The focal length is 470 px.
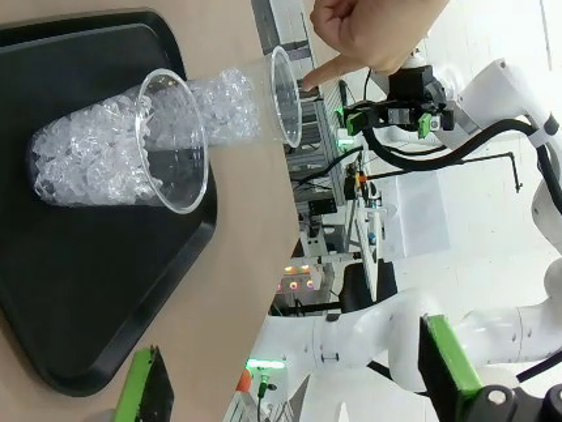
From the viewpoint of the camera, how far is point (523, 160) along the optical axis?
3.74 m

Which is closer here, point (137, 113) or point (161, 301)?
point (137, 113)

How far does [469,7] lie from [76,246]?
406.6 centimetres

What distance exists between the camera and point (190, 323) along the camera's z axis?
49.8 cm

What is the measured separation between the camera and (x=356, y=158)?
8.729 ft

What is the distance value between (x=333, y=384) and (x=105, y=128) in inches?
129.74

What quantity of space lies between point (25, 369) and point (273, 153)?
0.66m

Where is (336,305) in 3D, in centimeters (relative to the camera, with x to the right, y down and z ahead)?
(39.5, 67.4, 330.7)

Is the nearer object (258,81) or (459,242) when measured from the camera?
(258,81)

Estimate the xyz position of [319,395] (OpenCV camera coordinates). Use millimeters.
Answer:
(273, 1331, 3221)

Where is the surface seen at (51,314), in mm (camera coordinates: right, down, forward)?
(-164, 73, 304)

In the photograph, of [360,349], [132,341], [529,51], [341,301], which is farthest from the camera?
[529,51]

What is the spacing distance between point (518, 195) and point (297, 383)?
12.108ft

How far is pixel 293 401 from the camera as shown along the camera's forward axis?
3.17m

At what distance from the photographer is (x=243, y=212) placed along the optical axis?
69.3 cm

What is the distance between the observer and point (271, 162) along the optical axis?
841 mm

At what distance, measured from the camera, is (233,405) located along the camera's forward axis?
84.4 centimetres

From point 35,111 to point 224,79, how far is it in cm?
15.9

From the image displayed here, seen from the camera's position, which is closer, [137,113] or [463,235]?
[137,113]

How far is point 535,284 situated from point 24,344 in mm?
4007

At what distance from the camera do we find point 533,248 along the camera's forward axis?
4025mm

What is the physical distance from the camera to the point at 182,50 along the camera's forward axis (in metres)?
0.54

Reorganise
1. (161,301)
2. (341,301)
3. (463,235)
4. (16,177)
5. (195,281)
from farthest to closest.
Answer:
(463,235), (341,301), (195,281), (161,301), (16,177)
